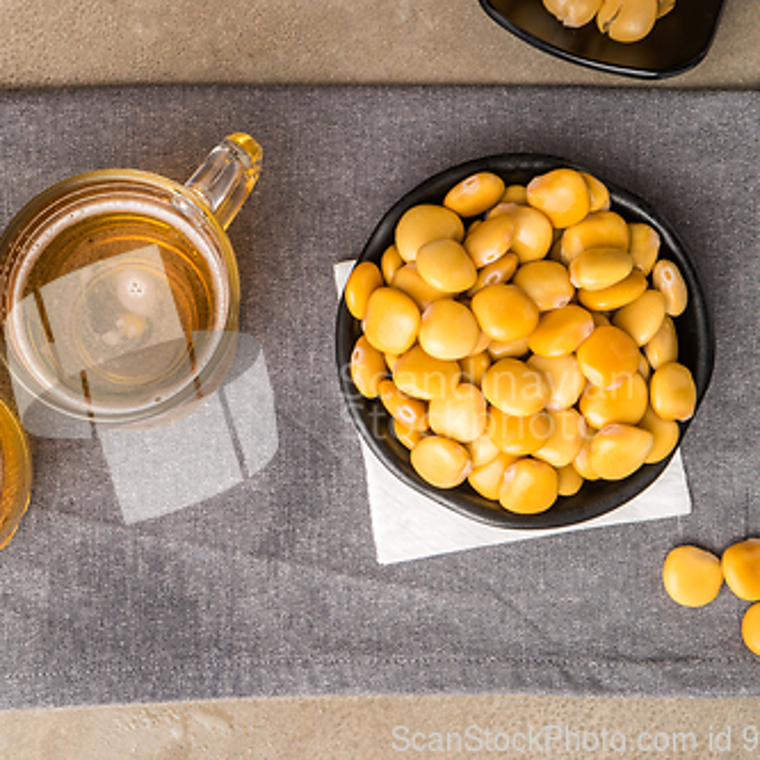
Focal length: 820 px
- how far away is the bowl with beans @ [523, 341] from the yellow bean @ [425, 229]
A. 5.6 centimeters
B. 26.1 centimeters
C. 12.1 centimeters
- A
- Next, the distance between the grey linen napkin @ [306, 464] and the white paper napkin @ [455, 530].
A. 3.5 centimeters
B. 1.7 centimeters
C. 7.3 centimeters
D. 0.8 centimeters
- C
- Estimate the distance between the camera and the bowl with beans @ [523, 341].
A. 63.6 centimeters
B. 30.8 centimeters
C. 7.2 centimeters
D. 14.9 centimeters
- B
